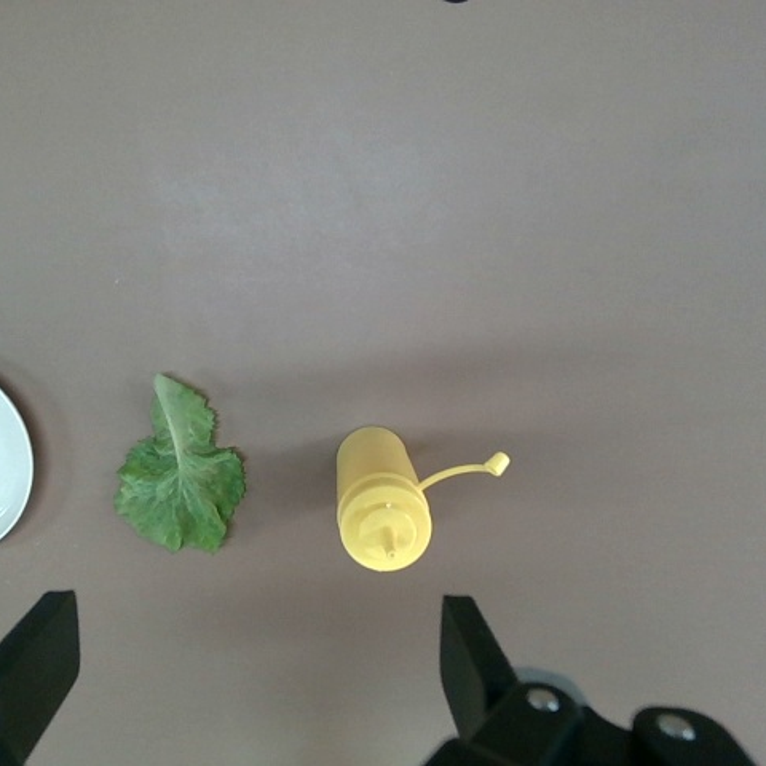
The forward offset of the leaf from the gripper's fingertips along the tool axis is 15.7 in.
With respect to the gripper tips, the lateral displacement of the yellow squeeze bottle is 2.5 in right.
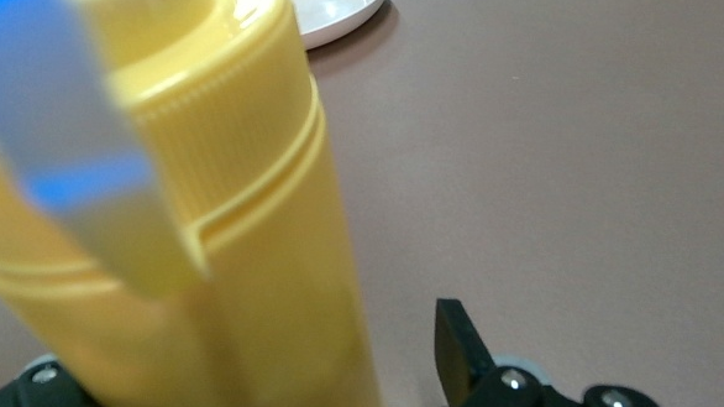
With respect to the gripper tips, the lateral displacement of the yellow squeeze bottle is 0.2 in left.
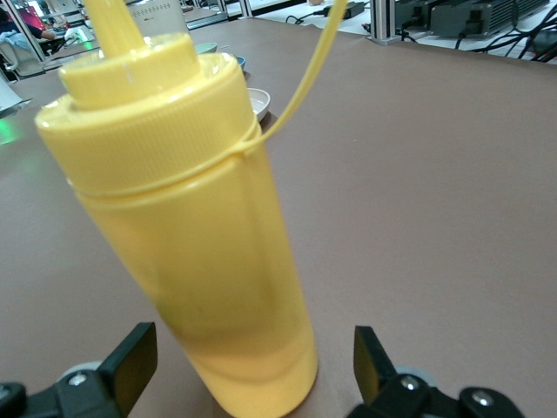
With respect to the gripper tips, the lateral displacement of the yellow squeeze bottle at pixel (153,137) is 0.8 in left.
